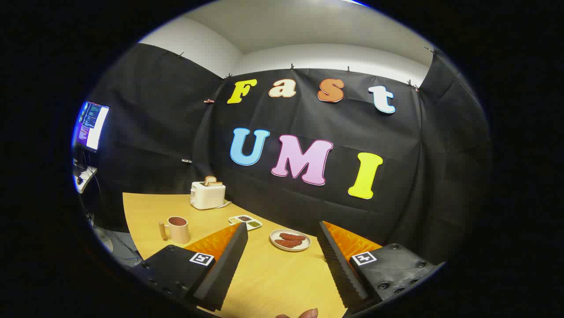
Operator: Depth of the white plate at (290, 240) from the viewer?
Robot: 60 cm
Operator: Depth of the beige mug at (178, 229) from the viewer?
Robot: 32 cm
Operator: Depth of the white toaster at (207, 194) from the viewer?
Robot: 73 cm
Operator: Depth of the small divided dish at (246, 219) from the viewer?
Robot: 76 cm
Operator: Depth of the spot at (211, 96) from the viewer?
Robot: 130 cm
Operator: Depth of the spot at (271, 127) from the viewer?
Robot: 99 cm
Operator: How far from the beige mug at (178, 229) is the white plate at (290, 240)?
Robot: 50 cm
